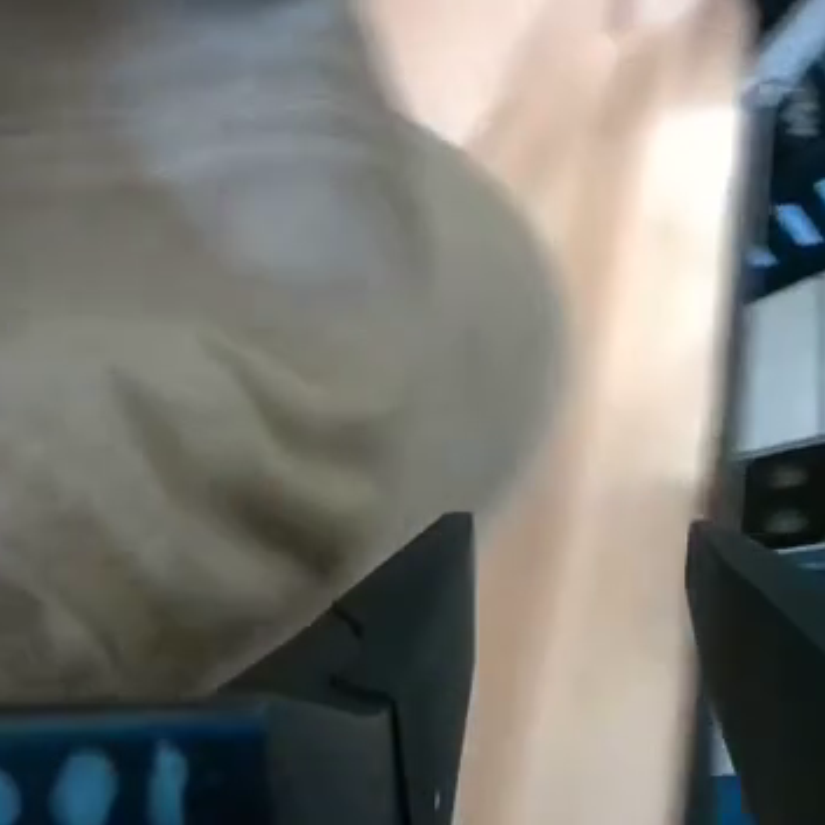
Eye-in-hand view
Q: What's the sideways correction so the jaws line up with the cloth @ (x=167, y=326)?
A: left by 8.5 centimeters
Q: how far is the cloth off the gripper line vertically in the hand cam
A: up by 2.0 centimeters
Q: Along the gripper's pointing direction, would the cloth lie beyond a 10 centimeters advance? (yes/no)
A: no
